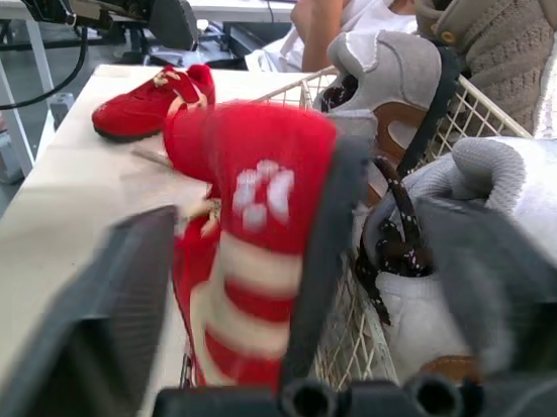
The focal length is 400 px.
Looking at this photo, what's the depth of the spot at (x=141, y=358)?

Its depth is about 0.074 m.

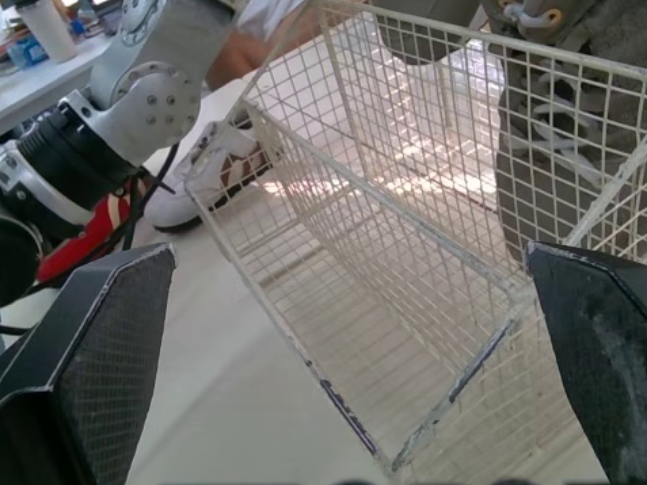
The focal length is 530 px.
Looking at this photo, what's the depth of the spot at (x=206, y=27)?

Its depth is about 0.285 m.

